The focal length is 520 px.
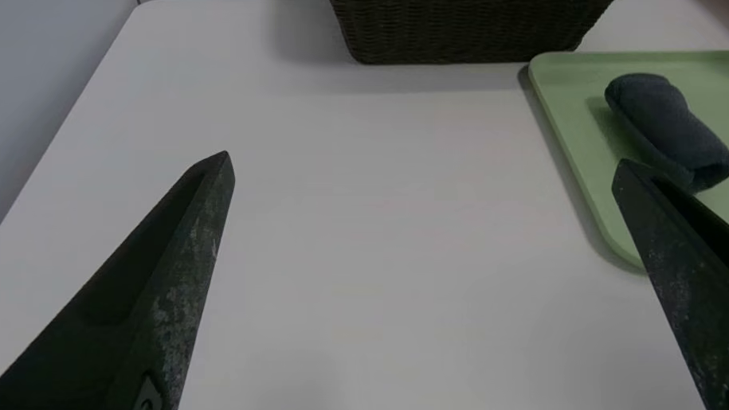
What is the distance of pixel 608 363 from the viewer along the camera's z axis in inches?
11.36

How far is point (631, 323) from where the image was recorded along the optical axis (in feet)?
1.002

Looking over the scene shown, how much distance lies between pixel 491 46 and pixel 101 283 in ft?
1.536

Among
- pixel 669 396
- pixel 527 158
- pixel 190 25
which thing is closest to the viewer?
pixel 669 396

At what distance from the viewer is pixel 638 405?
0.272 meters

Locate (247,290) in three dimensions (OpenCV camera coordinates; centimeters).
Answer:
(-7.3, 5.3, 32.8)

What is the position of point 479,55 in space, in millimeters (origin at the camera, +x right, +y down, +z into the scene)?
(114, -149, 500)

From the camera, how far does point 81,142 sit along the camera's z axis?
43.2cm

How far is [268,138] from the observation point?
0.432 meters

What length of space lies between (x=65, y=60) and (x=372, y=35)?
29.7cm

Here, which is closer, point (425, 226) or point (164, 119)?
point (425, 226)

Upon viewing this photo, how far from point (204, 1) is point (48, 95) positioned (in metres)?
0.220

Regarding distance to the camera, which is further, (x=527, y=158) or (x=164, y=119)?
(x=164, y=119)

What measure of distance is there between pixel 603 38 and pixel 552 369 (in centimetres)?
40.7

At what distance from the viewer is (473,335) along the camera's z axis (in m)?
0.303

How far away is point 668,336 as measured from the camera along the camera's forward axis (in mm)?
298

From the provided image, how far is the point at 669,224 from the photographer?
0.098 m

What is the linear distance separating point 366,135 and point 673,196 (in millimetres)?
340

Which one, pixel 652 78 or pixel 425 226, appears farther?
pixel 652 78

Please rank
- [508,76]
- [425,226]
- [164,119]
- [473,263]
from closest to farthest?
[473,263], [425,226], [164,119], [508,76]

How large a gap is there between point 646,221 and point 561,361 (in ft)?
0.680

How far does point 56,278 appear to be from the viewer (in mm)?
338

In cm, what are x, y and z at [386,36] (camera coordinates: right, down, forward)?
(2.1, -15.7, 47.2)
